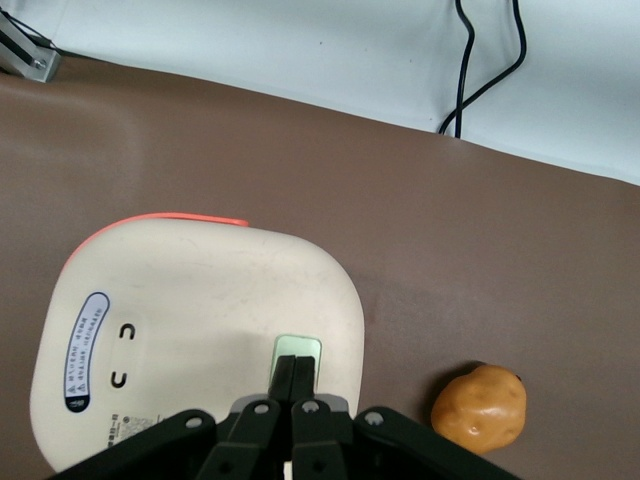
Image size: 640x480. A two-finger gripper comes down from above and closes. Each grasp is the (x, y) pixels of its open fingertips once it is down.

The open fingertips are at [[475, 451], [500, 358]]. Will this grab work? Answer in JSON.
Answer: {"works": true}

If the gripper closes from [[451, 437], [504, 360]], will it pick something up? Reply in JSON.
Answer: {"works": true}

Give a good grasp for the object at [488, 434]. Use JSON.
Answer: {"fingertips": [[457, 441], [498, 356]]}

